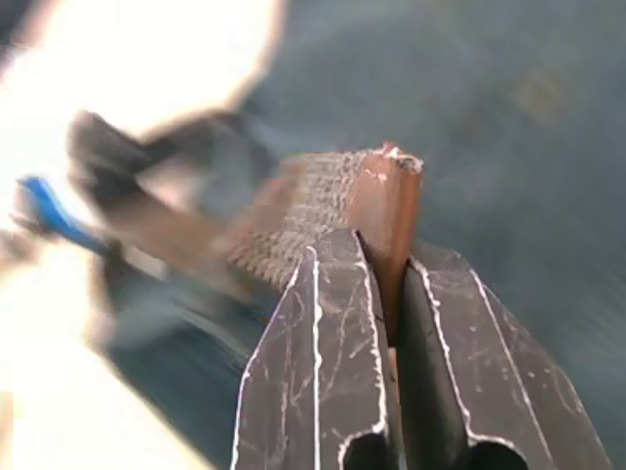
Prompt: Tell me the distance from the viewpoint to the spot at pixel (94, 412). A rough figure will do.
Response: 342 mm

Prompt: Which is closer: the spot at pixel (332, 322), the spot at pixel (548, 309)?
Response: the spot at pixel (332, 322)

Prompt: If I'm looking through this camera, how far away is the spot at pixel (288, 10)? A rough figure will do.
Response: 398 mm

